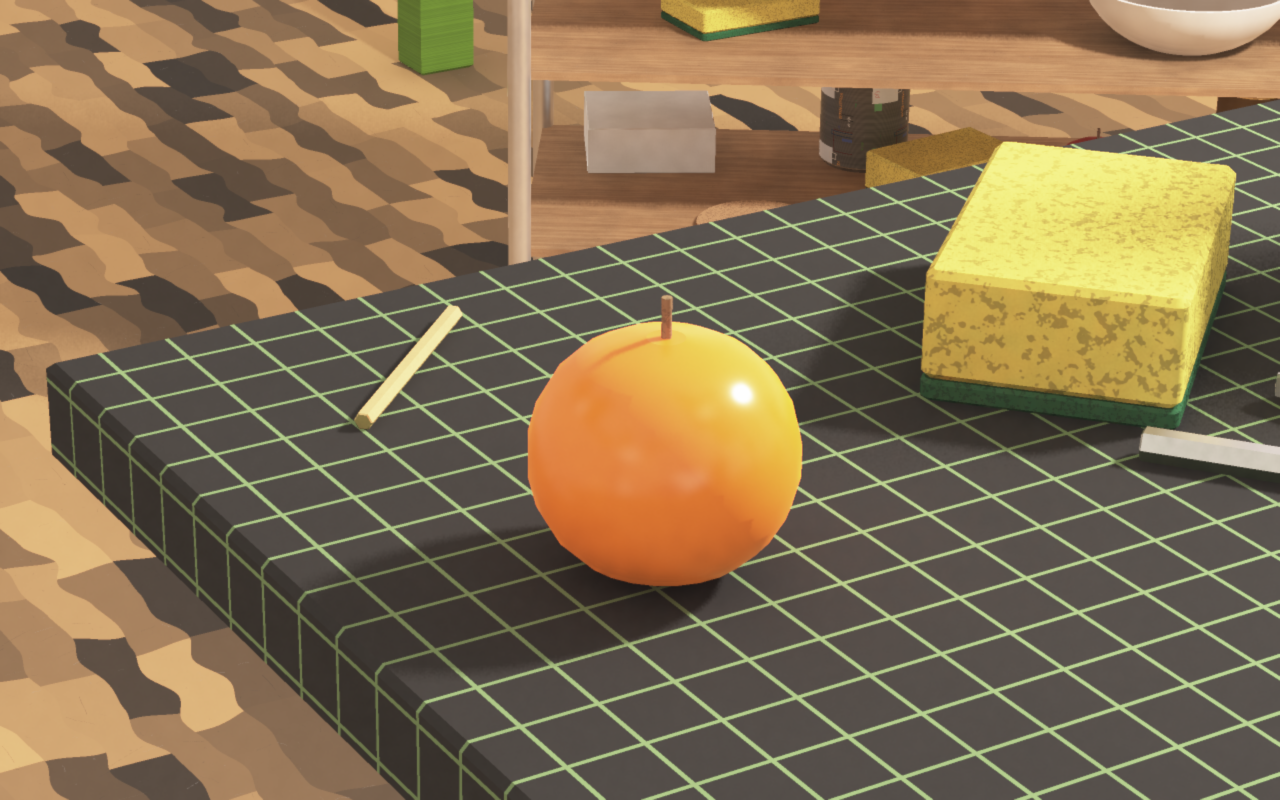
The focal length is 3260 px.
For this image, is the camera closer to point (41, 539) or not, when compared with point (773, 473)?
no
Estimate the distance from the camera to the sponge at (1079, 285). I need it in centimetres.
84.9 centimetres
As seen in the photo, which lies farther from the camera: point (1025, 24) or point (111, 367)?
point (1025, 24)
Need depth of point (1243, 446) from the camera. I need it in centimetres.
83.0 centimetres
